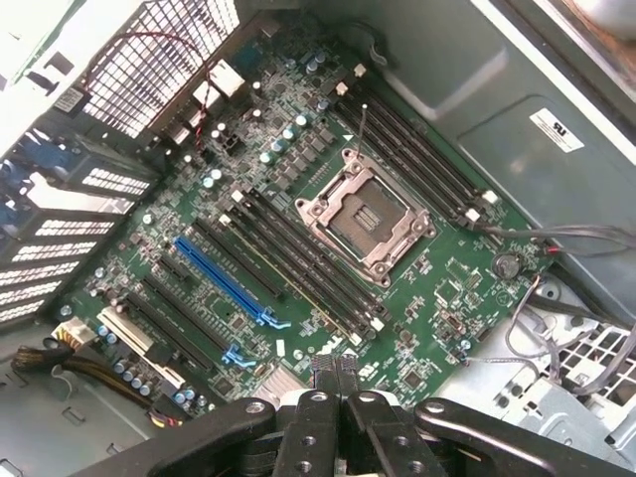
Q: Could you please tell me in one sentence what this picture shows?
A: A black gripper is positioned over a green motherboard inside an open computer case.
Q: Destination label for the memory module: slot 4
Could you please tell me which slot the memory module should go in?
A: Slot 4
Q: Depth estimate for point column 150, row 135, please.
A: Its depth is about 28.7 centimeters.
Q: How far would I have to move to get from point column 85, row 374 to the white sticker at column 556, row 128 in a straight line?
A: It's about 36.4 centimeters.
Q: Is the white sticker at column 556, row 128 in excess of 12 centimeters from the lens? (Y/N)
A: Y
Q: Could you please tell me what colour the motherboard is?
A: Green
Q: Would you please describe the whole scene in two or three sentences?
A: An open metal computer case holds a motherboard with an exposed processor socket, long memory slots on both sides of it and several expansion slots, one of them bright blue. Cables run along the edges of the case, and there are perforated metal panels at the left. A black gripper reaches in from the bottom of the view.
